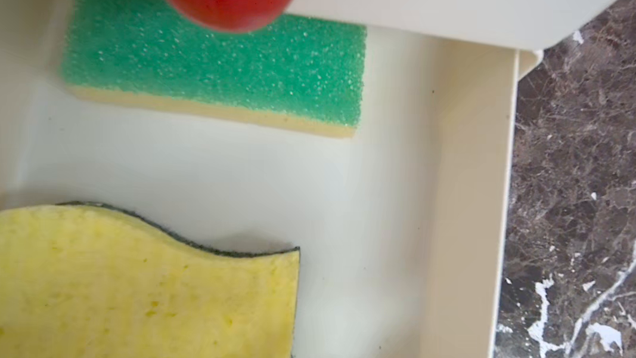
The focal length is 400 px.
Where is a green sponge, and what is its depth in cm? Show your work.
Pixel: (281, 75)
Opposite edges: (66, 38), (361, 84)
Size in the image = √((361 - 66)² + (84 - 38)²) = 299 px
Actual size ≈ 11.5 cm
Distance = focal length · actual size / size in the image = 400 · 11.5 / 299 = 15.4 cm
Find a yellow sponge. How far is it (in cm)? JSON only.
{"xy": [126, 324], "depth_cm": 14.2}
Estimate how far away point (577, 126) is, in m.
0.299
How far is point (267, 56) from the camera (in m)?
0.163
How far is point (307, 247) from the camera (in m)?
0.183
